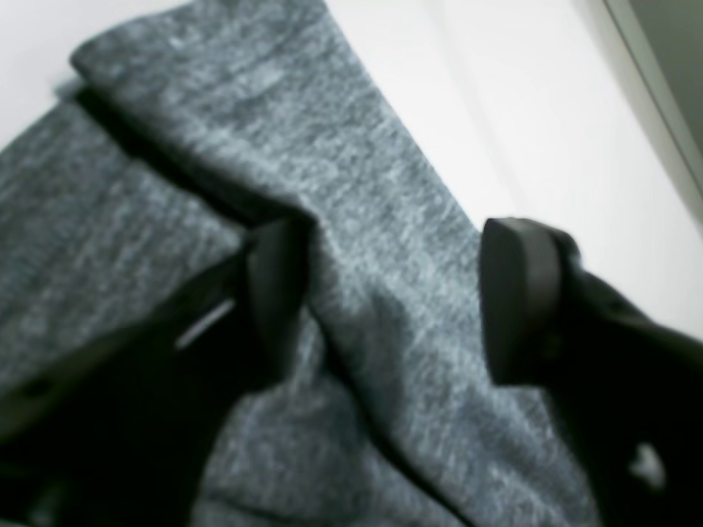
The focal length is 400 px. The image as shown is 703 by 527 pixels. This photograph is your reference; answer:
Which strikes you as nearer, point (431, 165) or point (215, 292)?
point (215, 292)

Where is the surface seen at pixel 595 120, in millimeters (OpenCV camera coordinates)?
(192, -113, 294)

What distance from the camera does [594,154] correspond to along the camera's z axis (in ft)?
0.93

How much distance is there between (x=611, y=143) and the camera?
0.994 feet

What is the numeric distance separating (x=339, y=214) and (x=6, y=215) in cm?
9.0

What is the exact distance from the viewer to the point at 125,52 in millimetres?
119

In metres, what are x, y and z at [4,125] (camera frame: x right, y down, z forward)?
(-0.082, -0.033, 0.103)

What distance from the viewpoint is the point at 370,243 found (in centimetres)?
15.6

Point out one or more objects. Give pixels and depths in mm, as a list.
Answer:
- t-shirt (376,206): 163 mm

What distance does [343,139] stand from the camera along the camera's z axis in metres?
0.16

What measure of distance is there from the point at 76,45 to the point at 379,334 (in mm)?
118

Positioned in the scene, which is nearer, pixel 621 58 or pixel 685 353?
pixel 685 353

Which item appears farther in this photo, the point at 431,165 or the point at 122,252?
the point at 431,165

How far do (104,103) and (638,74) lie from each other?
462 mm

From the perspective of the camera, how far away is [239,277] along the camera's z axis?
85 mm

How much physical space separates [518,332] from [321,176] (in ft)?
0.32

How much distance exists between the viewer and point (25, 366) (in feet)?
0.31

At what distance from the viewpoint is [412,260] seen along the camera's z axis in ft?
0.55
